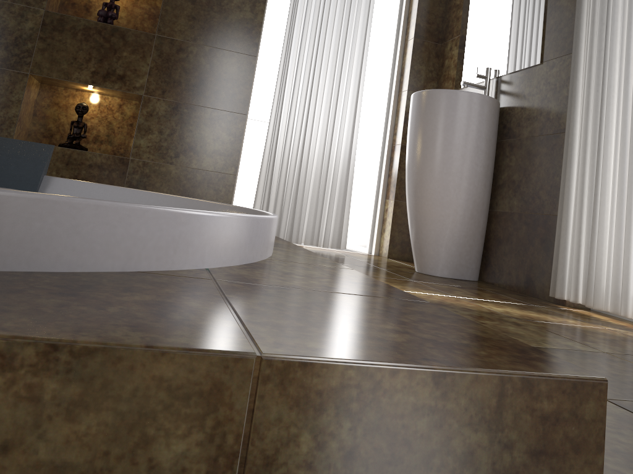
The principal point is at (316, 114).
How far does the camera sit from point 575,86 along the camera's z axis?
223 cm

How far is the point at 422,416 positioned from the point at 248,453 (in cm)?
14

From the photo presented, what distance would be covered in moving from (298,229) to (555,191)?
1.41m

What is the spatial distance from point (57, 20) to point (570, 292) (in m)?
2.80

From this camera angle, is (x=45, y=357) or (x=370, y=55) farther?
(x=370, y=55)

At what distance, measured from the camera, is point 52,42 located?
2.88 m

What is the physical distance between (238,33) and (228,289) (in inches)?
104

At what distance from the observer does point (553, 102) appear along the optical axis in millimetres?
2414

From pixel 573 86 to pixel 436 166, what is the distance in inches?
27.9

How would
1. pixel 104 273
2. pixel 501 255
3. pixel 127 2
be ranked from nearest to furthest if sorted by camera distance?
pixel 104 273, pixel 501 255, pixel 127 2

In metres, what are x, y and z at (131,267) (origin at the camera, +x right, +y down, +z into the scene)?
(-0.24, 0.20, 0.69)

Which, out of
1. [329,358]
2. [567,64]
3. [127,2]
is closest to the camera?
[329,358]

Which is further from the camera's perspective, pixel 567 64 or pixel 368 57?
pixel 368 57

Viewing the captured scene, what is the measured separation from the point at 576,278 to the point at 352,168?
1.49 m

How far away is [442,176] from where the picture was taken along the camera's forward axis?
2.56 meters

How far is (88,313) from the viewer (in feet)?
1.49

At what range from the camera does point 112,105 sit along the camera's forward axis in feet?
10.5

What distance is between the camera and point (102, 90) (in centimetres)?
301

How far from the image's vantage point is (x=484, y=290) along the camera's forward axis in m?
2.27

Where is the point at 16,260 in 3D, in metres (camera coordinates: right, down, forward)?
(-0.33, 0.16, 0.59)

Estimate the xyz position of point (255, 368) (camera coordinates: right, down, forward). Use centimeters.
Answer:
(-5, 19, 41)

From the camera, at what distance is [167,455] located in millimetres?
382

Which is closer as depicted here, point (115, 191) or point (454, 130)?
point (115, 191)
